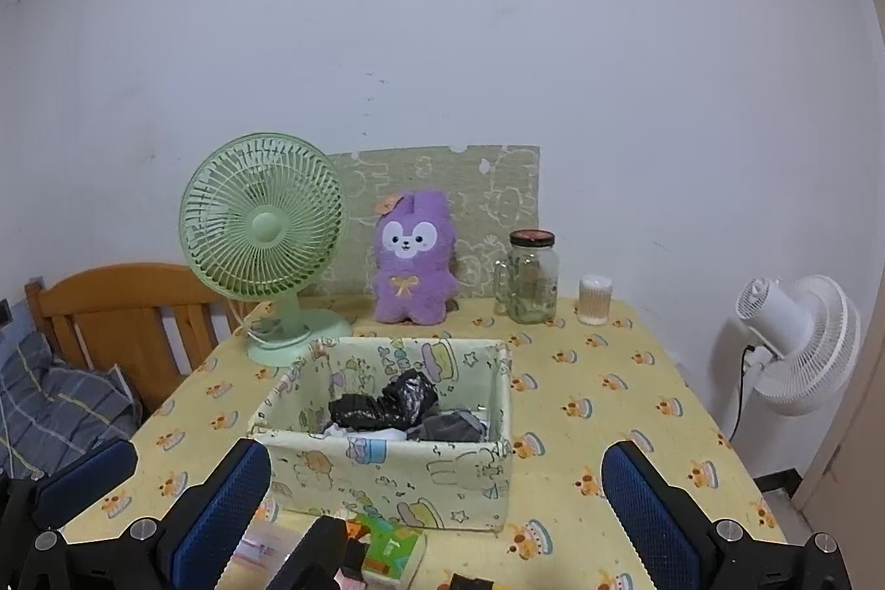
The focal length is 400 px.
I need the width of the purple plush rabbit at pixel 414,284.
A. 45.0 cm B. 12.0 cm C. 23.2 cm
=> B
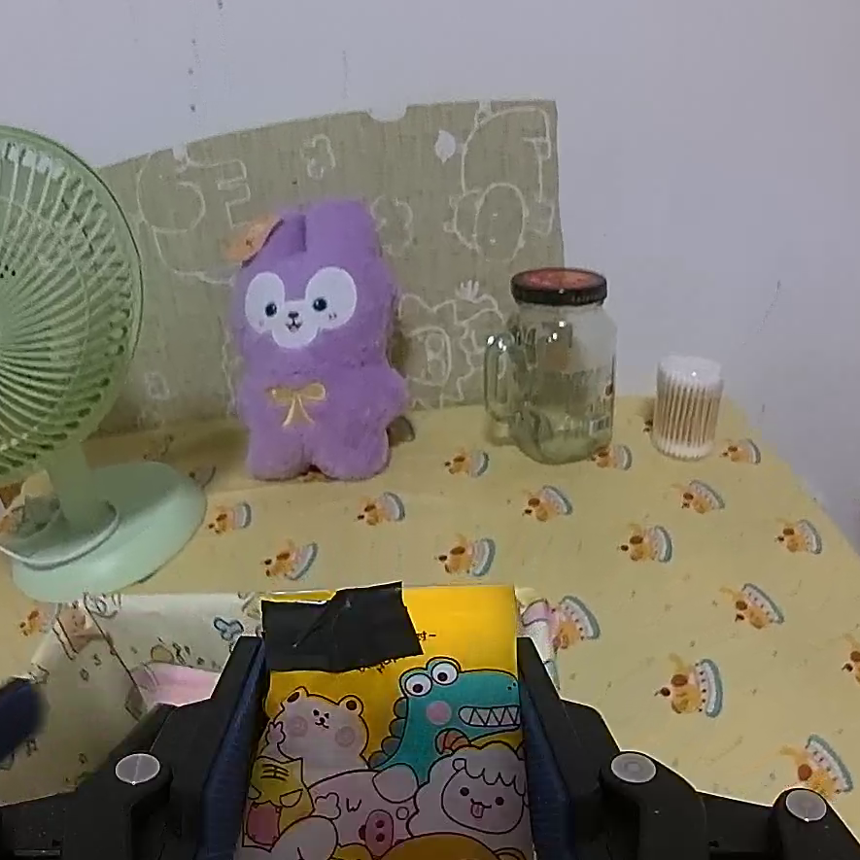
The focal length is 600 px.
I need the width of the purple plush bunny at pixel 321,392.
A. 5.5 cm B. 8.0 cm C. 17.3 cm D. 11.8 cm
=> D
